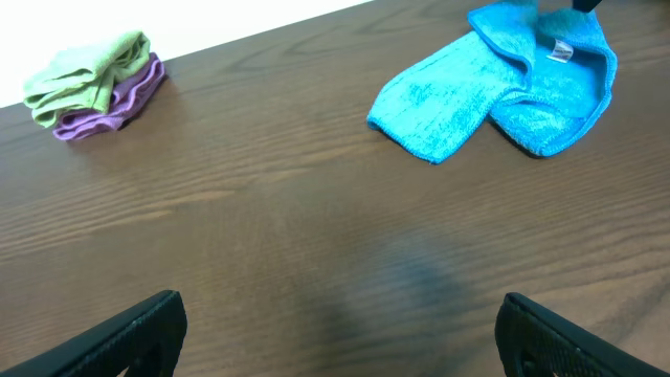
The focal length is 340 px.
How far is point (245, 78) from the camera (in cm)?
46.3
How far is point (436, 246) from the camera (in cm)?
24.3
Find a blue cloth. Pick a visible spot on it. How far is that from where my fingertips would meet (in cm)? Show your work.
Where the fingertips would meet: pixel (333, 309), depth ≈ 9.5 cm
Blue cloth: pixel (492, 74), depth ≈ 32.5 cm
Ahead = object depth − fingertip depth = 32.5 − 9.5 = 23.0 cm
Right of the fingertips ≈ 15.0 cm
Down from the fingertips ≈ -14.4 cm
Straight-line distance = √(ahead² + right² + down²) = √(23.0² + 15.0² + (-14.4)²) = 31.0 cm
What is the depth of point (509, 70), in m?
0.328
